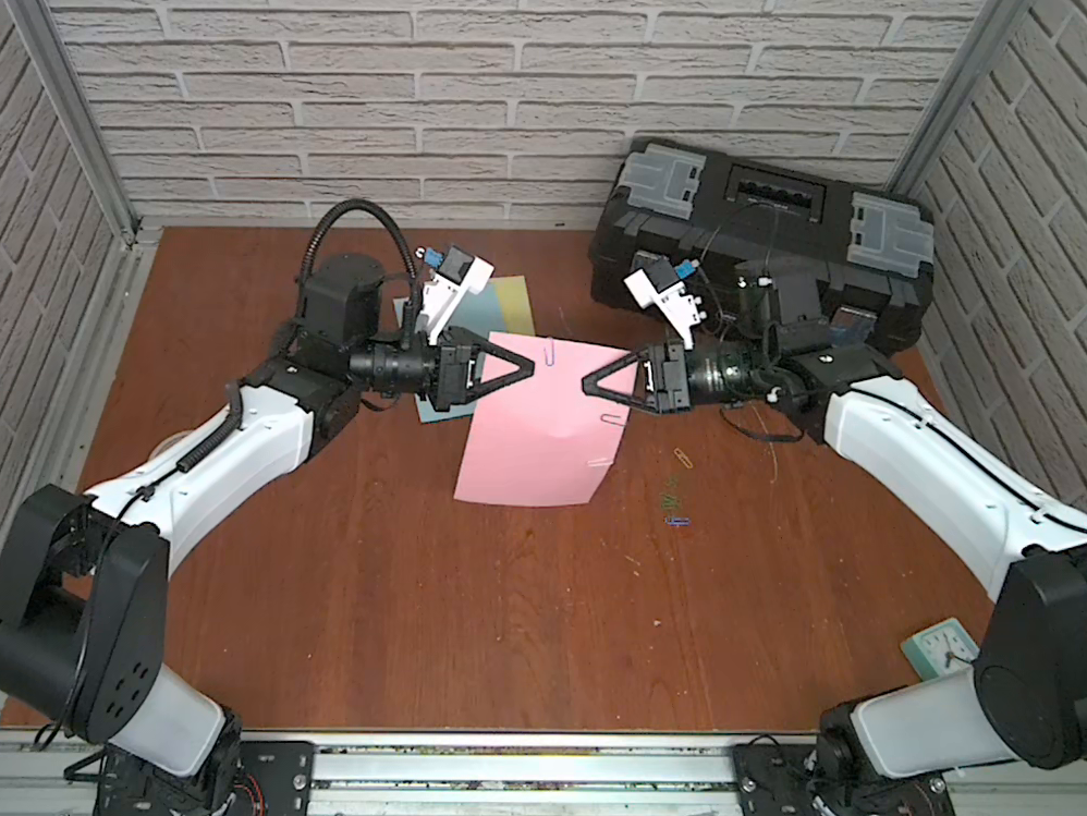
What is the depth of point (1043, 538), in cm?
46.2
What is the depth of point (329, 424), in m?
0.643
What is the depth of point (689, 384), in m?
0.719
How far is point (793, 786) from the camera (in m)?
0.751
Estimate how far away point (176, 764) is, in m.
0.612
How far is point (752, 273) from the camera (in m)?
0.690
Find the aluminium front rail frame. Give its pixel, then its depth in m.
(656, 789), 0.768 m
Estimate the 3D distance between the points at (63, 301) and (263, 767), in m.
0.673
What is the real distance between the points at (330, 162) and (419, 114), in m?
0.158
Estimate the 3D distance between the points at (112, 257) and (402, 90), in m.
0.541
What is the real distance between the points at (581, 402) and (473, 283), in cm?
16.4
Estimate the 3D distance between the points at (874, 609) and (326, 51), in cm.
93.7
